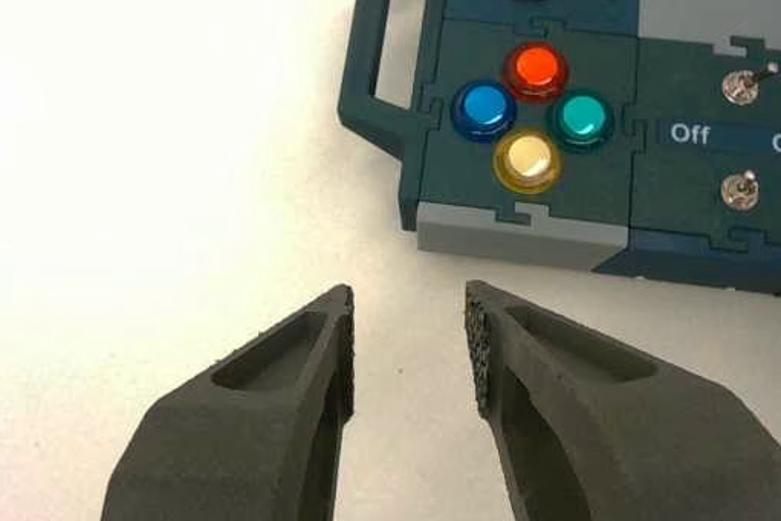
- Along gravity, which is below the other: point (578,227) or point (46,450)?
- point (46,450)
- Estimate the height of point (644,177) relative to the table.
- 9 cm
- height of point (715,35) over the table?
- 9 cm
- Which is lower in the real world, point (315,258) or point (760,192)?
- point (315,258)
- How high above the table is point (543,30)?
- 9 cm
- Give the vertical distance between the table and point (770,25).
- 9 cm
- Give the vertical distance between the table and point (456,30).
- 9 cm
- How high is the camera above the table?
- 40 cm
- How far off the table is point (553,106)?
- 9 cm
